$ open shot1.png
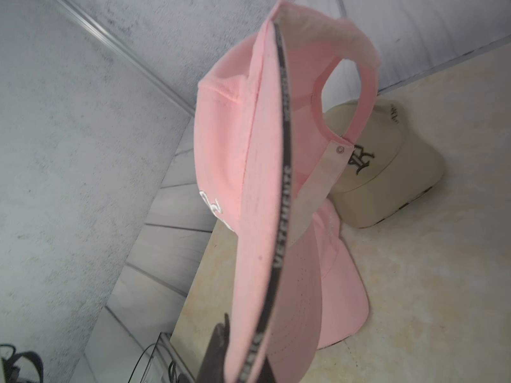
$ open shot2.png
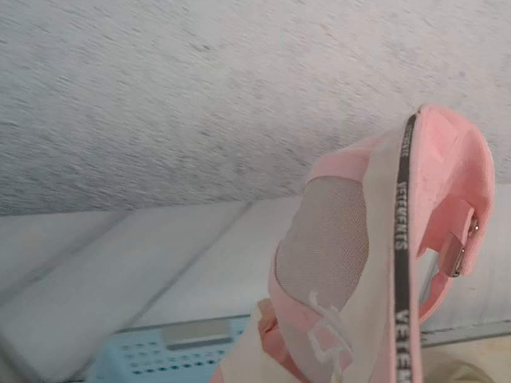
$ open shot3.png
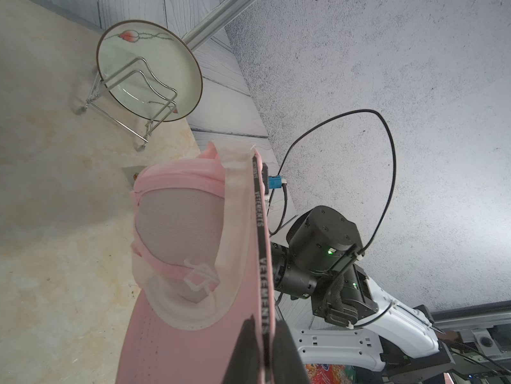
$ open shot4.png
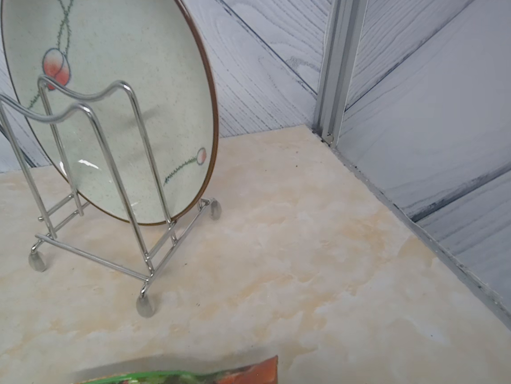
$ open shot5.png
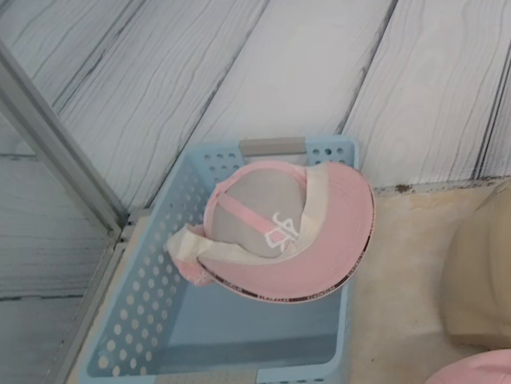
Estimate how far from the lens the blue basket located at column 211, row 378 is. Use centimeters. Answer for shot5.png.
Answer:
It's about 34.3 cm away.
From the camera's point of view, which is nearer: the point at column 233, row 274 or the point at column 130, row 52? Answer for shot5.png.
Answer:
The point at column 233, row 274 is closest.
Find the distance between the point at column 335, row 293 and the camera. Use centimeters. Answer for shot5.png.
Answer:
Its depth is about 43.1 cm.
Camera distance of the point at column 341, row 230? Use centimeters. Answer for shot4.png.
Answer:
28.5 cm, roughly.
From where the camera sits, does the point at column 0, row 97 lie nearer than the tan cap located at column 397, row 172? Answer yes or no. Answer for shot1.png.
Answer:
no
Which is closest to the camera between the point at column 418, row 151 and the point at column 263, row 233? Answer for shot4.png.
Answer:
Looks like the point at column 263, row 233.
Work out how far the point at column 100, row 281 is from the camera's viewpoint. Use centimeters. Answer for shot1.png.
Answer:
About 57.4 cm from the camera.
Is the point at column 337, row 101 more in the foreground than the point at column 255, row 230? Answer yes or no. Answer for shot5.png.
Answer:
no
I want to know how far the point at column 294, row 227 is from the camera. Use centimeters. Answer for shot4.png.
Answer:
About 28.4 cm.
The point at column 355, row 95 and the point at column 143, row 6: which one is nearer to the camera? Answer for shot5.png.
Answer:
The point at column 355, row 95.
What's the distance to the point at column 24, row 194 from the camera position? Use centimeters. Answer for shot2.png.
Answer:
Roughly 57.4 cm.
